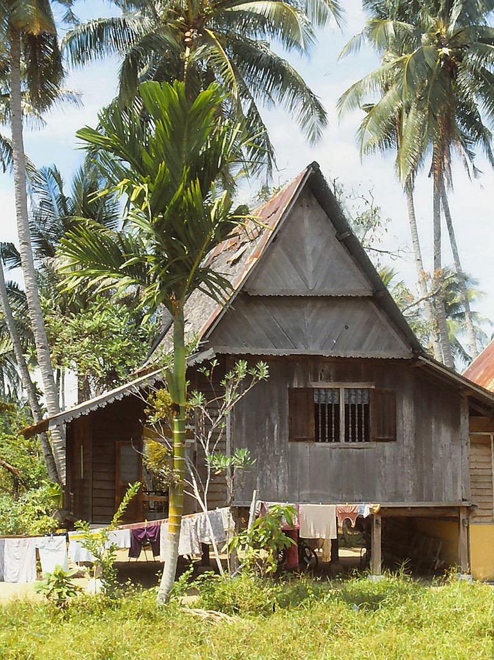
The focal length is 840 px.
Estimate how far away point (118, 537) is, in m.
12.80
